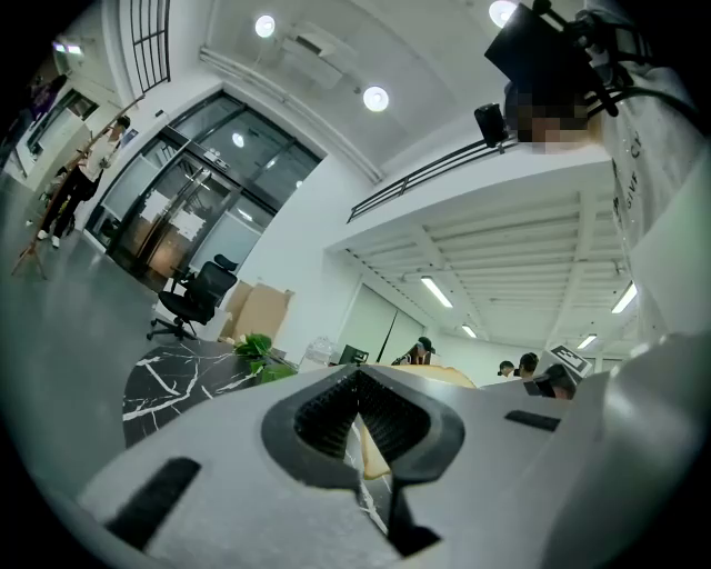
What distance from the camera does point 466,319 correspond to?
160.63 inches

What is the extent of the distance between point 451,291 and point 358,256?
220.6cm

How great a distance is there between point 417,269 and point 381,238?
97.8 cm

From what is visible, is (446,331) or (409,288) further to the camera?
(446,331)

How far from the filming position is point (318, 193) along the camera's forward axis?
3.42m

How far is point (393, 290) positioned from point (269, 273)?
10.468ft

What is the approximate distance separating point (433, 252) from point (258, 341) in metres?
2.46

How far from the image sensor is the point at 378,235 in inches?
94.40

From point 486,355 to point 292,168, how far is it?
7.62 m

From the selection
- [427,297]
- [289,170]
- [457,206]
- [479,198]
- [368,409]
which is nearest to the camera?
[368,409]

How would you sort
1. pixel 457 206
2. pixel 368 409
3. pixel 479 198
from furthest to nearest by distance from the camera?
1. pixel 457 206
2. pixel 479 198
3. pixel 368 409

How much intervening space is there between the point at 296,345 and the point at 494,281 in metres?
3.84

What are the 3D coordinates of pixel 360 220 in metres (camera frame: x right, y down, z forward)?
(0.068, -1.079, 2.793)

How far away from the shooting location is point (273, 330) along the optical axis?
2723 millimetres

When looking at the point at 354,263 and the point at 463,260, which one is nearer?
the point at 463,260

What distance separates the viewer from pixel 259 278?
276.6 centimetres

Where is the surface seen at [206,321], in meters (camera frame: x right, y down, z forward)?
(-1.655, 0.428, 1.456)

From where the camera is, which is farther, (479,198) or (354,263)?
(354,263)

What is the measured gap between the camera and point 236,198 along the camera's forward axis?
105.51 inches

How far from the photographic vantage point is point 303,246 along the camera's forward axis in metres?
3.25

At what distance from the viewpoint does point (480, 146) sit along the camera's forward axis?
5.317 feet

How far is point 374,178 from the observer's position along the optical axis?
13.081 ft

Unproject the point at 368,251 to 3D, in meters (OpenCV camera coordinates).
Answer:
(0.247, -0.658, 3.479)
